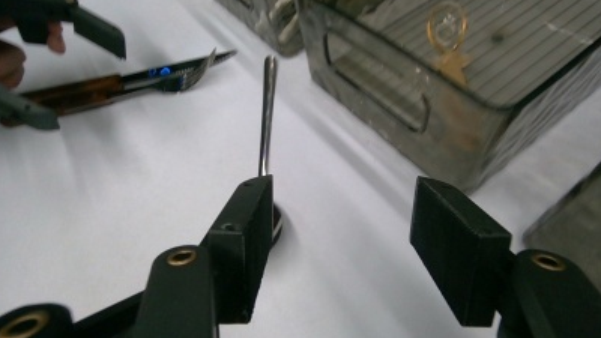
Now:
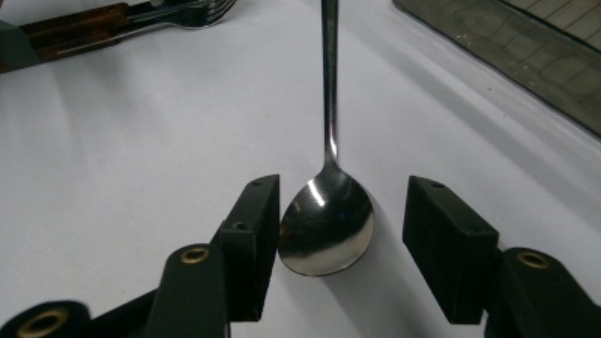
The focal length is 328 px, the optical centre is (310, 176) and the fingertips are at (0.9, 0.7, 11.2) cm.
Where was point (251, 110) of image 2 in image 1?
[210, 156]
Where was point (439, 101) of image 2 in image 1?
[336, 151]
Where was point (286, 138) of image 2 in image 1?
[233, 177]
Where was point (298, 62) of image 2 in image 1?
[244, 122]
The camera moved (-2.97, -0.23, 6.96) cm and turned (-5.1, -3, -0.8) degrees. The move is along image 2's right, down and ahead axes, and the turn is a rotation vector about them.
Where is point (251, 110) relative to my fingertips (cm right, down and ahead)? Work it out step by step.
Same point in image 1: (210, 156)
Lens distortion: small
Without the rotation = (210, 156) rotated by (5.1, 3, 0.8) degrees = (228, 126)
Parallax in x = 228 − 251 = -23 px
Pixels from centre = 228 − 310 = -82 px
Depth = (focal length × move right − pixels from centre × move ahead) / parallax = (328 × (-2.97) − (-82) × 6.96) / (-23) = (-974.16 − (-570.72)) / (-23) = -403.44 / (-23) = 17.5 cm
Right of the camera = (x − centre x) × depth / focal length = (251 − 310) × 17.5 / 328 = -3.1 cm
Down from the camera = (y − centre y) × depth / focal length = (110 − 176) × 17.5 / 328 = -3.5 cm
Offset = (right, down, depth) − fingertips = (-3.1, -3.5, 17.5) − (0.9, 0.7, 11.2) = (-4.0, -4.2, 6.3) cm
If I closed now, would that point be between the fingertips? no
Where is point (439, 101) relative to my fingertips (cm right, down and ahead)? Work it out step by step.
Same point in image 1: (336, 151)
Lens distortion: small
Without the rotation = (336, 151) rotated by (5.1, 3, 0.8) degrees = (354, 122)
Parallax in x = 354 − 439 = -85 px
Pixels from centre = 354 − 310 = 44 px
Depth = (focal length × move right − pixels from centre × move ahead) / parallax = (328 × (-2.97) − 44 × 6.96) / (-85) = (-974.16 − 306.24) / (-85) = -1280.4 / (-85) = 15.1 cm
Right of the camera = (x − centre x) × depth / focal length = (439 − 310) × 15.1 / 328 = 5.9 cm
Down from the camera = (y − centre y) × depth / focal length = (101 − 176) × 15.1 / 328 = -3.5 cm
Offset = (right, down, depth) − fingertips = (5.9, -3.5, 15.1) − (0.9, 0.7, 11.2) = (5.0, -4.2, 3.9) cm
If I closed now, would that point be between the fingertips? no
